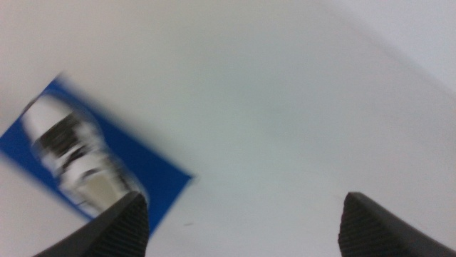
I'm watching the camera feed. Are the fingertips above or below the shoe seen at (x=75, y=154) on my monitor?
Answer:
below
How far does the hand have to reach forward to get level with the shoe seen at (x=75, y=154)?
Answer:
~17.4 centimeters
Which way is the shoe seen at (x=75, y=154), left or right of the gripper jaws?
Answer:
left
